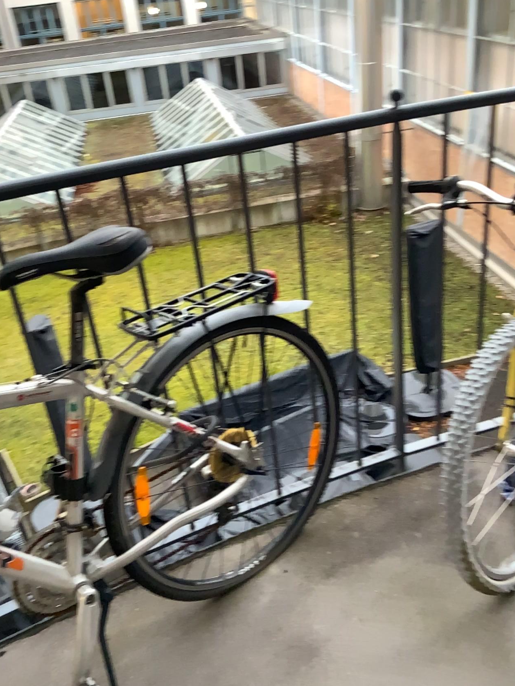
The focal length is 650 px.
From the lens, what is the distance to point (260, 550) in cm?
168

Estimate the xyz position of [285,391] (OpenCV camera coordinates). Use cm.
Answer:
(7, 12, 160)

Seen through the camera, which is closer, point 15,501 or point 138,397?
point 15,501

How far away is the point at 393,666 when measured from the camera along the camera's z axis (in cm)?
140

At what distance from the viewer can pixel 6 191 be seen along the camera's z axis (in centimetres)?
120

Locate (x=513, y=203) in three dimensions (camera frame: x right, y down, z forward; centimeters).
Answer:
(57, -31, 144)

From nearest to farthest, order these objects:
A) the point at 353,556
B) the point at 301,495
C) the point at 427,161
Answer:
1. the point at 427,161
2. the point at 353,556
3. the point at 301,495

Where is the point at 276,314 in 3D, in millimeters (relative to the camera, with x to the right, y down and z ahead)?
(44, -66, 1489)

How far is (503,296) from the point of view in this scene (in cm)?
168

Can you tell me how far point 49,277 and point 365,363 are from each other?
0.89m

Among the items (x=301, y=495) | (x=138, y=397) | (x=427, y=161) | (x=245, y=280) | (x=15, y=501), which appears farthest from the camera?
(x=301, y=495)

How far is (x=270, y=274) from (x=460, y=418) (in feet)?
1.76

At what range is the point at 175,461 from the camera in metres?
1.46

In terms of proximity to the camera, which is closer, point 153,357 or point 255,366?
point 153,357

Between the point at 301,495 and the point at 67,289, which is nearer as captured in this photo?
the point at 67,289

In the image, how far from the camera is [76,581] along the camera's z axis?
1360 millimetres

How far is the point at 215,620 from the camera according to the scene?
1.53 meters

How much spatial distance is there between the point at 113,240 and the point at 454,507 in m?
0.93

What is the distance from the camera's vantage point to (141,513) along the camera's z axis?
141 centimetres

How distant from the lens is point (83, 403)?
124 cm

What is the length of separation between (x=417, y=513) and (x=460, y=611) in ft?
1.01

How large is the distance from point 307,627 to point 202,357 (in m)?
0.66

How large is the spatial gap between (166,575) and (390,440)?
2.37ft
